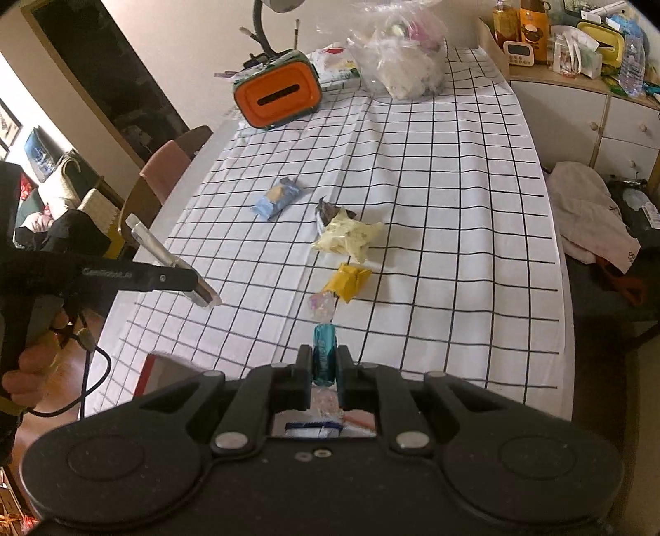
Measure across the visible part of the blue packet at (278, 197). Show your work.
Real size ≈ 8.1 cm
Endpoints: (259, 215), (294, 183)
Apparent size = √((294 − 259)² + (215 − 183)²) = 47 px
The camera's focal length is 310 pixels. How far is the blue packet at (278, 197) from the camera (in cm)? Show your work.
Depth = focal length × real size ÷ apparent size = 310 × 8.1 ÷ 47 = 53.4 cm
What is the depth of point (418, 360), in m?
0.311
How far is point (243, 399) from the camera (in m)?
0.074
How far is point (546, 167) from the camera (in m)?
0.637
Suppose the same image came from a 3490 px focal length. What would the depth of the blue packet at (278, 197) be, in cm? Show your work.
Depth = focal length × real size ÷ apparent size = 3490 × 8.1 ÷ 47 = 601.5 cm
